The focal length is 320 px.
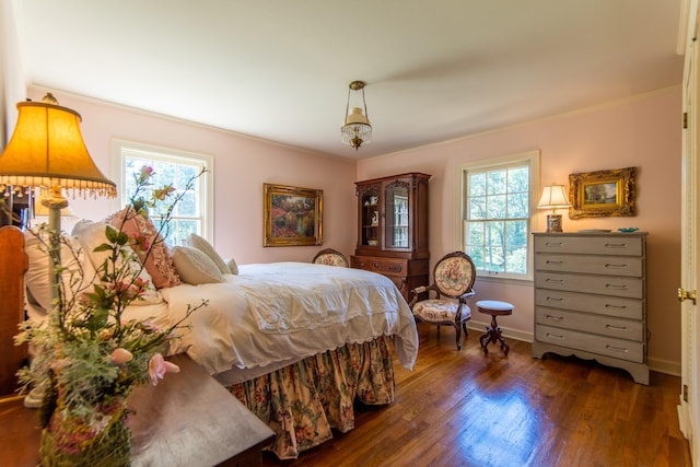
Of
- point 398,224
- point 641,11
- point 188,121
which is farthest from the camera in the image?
point 398,224

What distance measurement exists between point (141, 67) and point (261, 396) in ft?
8.31

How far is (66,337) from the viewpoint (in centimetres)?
65

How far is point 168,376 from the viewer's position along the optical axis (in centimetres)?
113

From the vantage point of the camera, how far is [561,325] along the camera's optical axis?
3.02 meters

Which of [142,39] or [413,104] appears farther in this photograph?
[413,104]

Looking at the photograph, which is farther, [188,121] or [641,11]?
[188,121]

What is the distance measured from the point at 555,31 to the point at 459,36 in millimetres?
583

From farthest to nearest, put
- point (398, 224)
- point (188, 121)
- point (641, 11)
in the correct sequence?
point (398, 224), point (188, 121), point (641, 11)

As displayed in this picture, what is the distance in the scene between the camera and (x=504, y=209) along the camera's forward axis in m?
3.88

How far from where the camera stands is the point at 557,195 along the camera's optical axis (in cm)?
319

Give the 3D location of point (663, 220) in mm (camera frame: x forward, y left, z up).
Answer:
(2854, -2835, 119)

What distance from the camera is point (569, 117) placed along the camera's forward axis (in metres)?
3.36

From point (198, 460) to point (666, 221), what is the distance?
12.7 ft

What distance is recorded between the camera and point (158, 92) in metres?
2.84

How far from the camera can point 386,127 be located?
12.4ft

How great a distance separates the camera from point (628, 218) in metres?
3.03

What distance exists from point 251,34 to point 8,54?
1283 mm

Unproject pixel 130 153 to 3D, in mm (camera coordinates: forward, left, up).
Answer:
(3240, 2253, 820)

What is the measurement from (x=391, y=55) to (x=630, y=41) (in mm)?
1574

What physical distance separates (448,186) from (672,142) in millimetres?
2165

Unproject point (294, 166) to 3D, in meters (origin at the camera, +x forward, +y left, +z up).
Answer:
(4.62, 0.81, 0.98)

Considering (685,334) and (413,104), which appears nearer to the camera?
(685,334)
